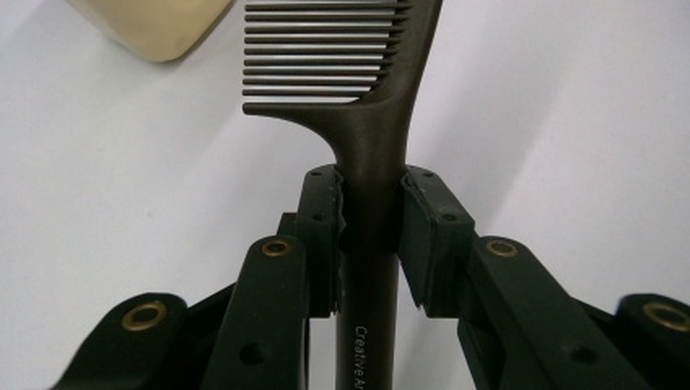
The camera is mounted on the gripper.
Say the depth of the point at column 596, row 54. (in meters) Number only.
0.196

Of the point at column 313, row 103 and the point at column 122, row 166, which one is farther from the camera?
point at column 122, row 166

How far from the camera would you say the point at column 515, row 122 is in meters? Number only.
0.190

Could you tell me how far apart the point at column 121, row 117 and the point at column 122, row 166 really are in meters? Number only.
0.033

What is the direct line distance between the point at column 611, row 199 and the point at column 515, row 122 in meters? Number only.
0.060

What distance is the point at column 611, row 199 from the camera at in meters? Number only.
0.175

